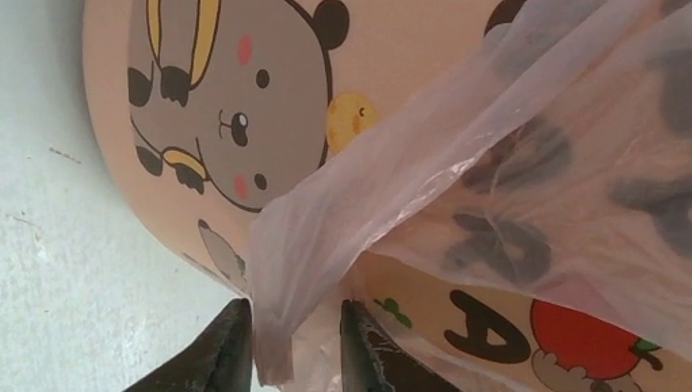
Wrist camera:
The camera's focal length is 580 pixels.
Question: Point to the trash bag.
Answer: 592,118

Question: Camera-to-spot at pixel 688,148 range (centimeters)? Don't use digits.
Answer: nine centimetres

